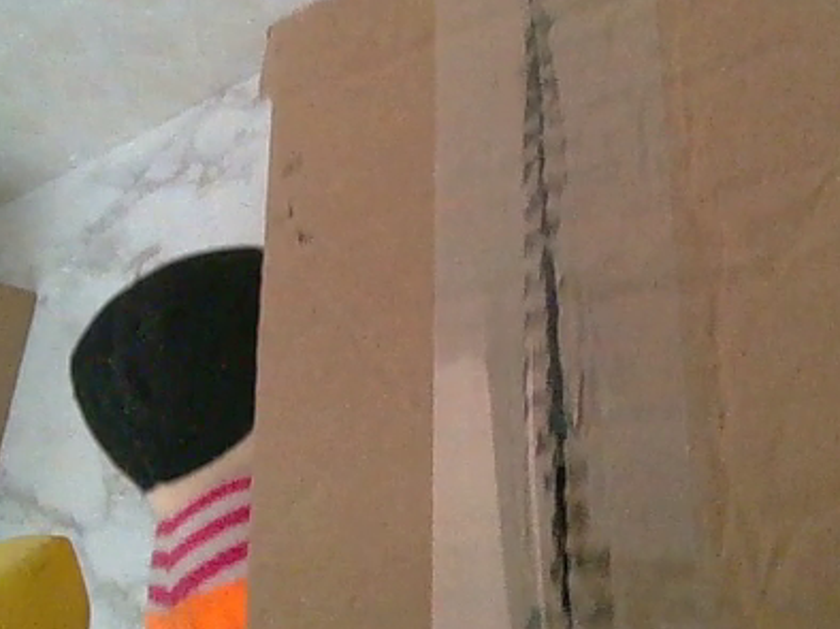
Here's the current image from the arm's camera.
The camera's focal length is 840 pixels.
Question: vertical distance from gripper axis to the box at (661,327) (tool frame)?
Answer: up 11 millimeters

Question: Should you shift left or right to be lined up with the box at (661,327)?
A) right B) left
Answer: A

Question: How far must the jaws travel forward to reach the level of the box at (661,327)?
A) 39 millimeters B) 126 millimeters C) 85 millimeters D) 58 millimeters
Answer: A

